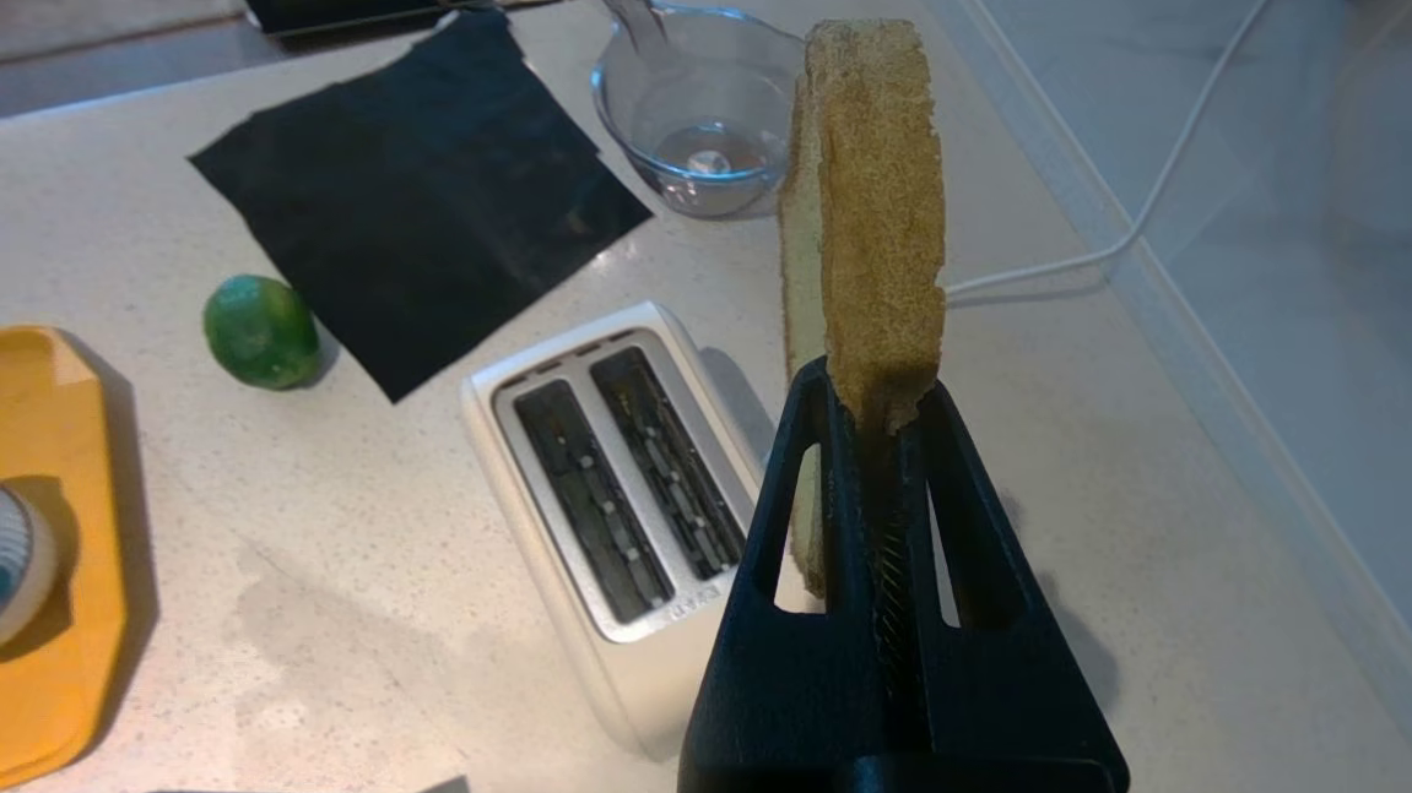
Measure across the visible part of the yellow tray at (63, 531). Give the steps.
Real size ≈ 27.4 cm
Edge pixels: (63, 338), (63, 765)
Apparent size = 765 - 338 = 427 px
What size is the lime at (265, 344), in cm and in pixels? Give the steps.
Real size ≈ 7.8 cm
Edge pixels: (241, 274), (280, 389)
Apparent size = √((280 - 241)² + (389 - 274)²) = 121 px
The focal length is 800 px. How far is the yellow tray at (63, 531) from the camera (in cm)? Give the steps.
Depth = focal length · real size / apparent size = 800 · 27.4 / 427 = 51.3 cm
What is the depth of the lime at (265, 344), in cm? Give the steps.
Depth = focal length · real size / apparent size = 800 · 7.8 / 121 = 51.6 cm
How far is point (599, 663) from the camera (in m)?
0.345
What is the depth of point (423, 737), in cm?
47.0
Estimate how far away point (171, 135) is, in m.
0.613
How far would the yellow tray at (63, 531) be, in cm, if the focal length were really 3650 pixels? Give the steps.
Depth = focal length · real size / apparent size = 3650 · 27.4 / 427 = 234.2 cm
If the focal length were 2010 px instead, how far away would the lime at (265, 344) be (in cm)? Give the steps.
Depth = focal length · real size / apparent size = 2010 · 7.8 / 121 = 129.6 cm
